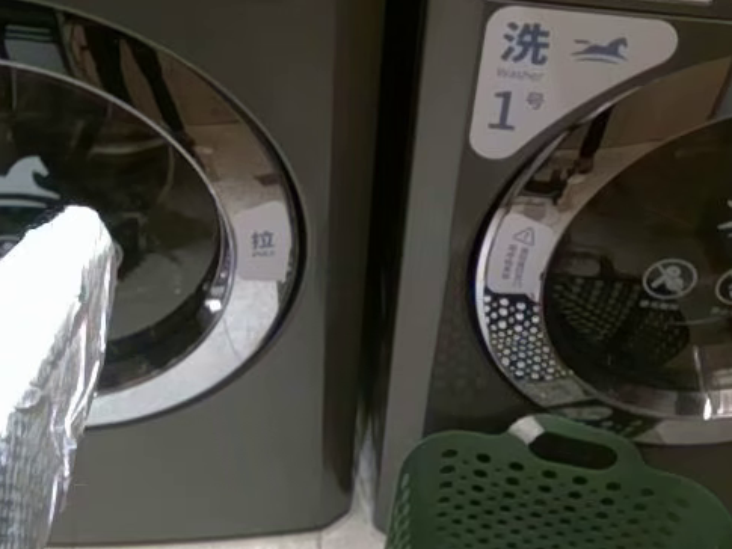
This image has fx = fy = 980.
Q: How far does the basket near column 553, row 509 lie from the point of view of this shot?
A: Approximately 47 in.
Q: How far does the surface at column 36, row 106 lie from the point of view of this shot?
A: Approximately 33 in.
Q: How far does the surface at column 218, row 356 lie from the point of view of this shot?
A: Approximately 42 in.
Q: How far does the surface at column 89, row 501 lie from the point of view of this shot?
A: Approximately 49 in.
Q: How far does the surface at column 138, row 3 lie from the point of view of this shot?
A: Approximately 30 in.
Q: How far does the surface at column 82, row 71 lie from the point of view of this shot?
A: Approximately 32 in.
